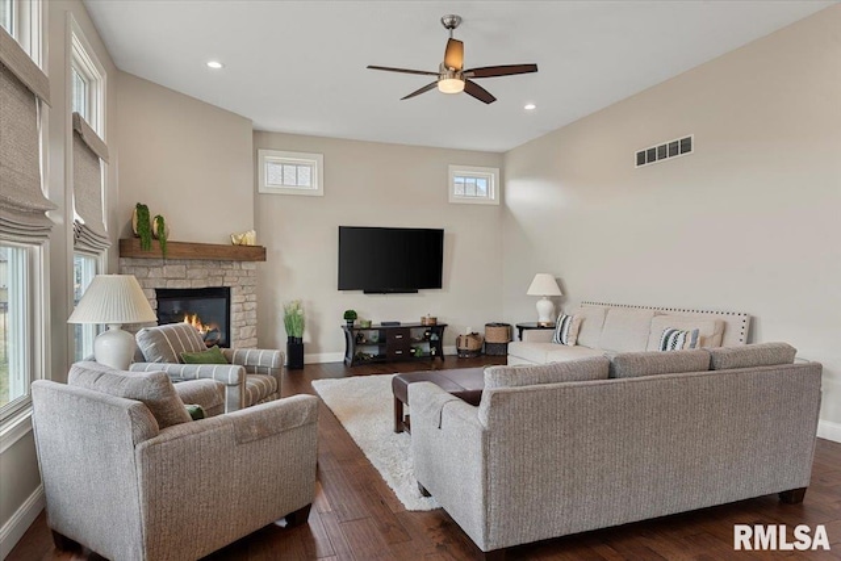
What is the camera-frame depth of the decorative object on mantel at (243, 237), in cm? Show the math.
Edges: (230, 237), (256, 237)
Real size parallel to the image plane ≈ 31.2 cm
Size in pixels = 256 − 230 = 26 px
Focal length ≈ 490 px
Distance = focal length × real size ÷ size in pixels = 490 × 31.2 ÷ 26 = 588.0 cm
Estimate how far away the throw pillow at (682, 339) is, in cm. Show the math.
Edges: (660, 340), (700, 337)
Real size parallel to the image plane ≈ 35.0 cm
Size in pixels = √((700 − 660)² + (340 − 337)²) = 40 px
Distance = focal length × real size ÷ size in pixels = 490 × 35.0 ÷ 40 = 428.8 cm
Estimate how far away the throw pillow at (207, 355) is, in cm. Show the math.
Edges: (180, 355), (225, 355)
Real size parallel to the image plane ≈ 33.2 cm
Size in pixels = 225 − 180 = 45 px
Distance = focal length × real size ÷ size in pixels = 490 × 33.2 ÷ 45 = 361.5 cm
